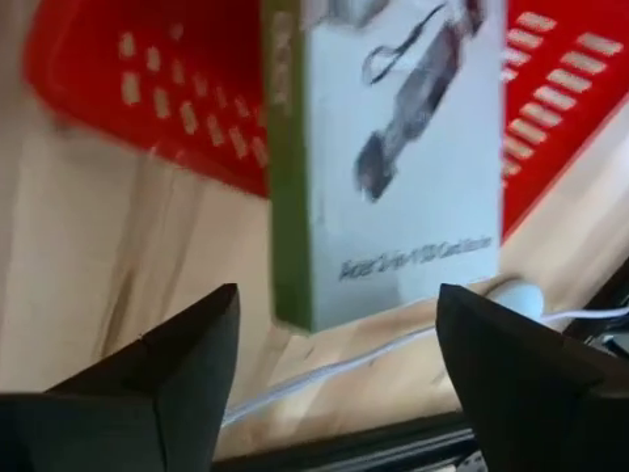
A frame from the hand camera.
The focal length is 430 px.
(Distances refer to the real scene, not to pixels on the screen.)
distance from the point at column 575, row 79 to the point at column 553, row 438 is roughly 114 millimetres
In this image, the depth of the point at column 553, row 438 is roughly 70 millimetres.
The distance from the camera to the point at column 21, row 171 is 131 millimetres.
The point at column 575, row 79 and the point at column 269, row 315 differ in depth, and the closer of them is the point at column 575, row 79.
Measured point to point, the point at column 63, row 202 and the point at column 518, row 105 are 156 millimetres apart.
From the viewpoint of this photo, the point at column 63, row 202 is 141 millimetres away.
